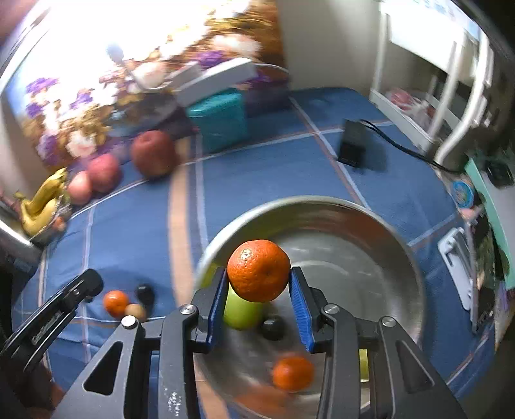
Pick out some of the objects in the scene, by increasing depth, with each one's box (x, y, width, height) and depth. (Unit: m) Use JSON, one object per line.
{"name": "green apple", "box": [224, 284, 39, 46], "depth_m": 0.156}
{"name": "small brown ball", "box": [125, 304, 22, 18], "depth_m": 0.180}
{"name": "large metal bowl", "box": [196, 196, 229, 223], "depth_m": 0.202}
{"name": "black power adapter", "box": [337, 120, 33, 48], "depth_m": 0.237}
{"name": "teal plastic box", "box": [186, 88, 62, 66], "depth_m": 0.253}
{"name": "red apple", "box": [131, 131, 49, 48], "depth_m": 0.255}
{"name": "red apple", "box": [87, 153, 35, 40], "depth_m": 0.272}

